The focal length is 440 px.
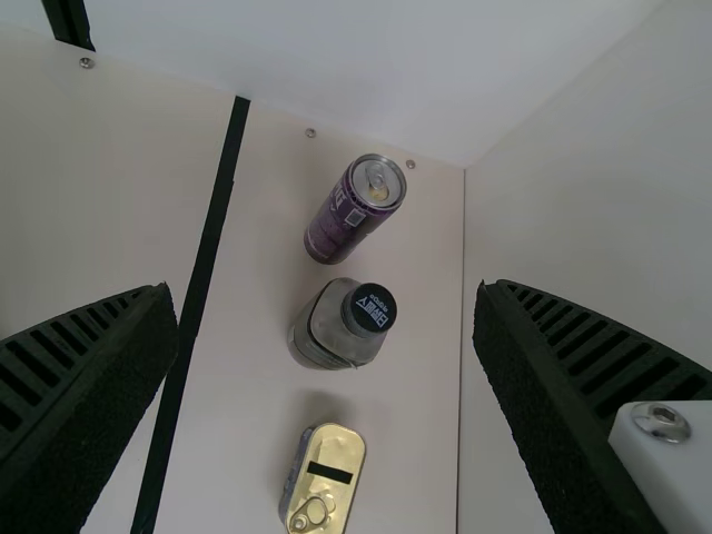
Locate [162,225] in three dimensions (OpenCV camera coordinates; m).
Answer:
(-0.200, -0.043, 0.449)

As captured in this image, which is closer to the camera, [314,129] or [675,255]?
[675,255]

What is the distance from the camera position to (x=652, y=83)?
35.8 centimetres

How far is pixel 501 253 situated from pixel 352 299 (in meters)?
0.250

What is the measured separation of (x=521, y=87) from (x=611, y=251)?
21.9cm

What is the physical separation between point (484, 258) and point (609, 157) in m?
0.183

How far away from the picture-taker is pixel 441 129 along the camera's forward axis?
550 millimetres

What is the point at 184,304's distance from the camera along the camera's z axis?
43.4cm

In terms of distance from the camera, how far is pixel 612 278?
352mm

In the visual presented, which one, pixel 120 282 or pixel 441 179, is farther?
pixel 441 179

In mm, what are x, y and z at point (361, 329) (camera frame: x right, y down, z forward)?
(3, 46, 319)

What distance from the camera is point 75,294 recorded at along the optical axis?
15.85 inches

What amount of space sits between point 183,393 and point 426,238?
0.333 m

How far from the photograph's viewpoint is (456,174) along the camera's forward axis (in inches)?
24.08

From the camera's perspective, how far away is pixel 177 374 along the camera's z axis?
41.3cm

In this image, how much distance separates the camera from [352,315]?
318 millimetres

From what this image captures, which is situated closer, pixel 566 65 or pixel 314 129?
pixel 566 65
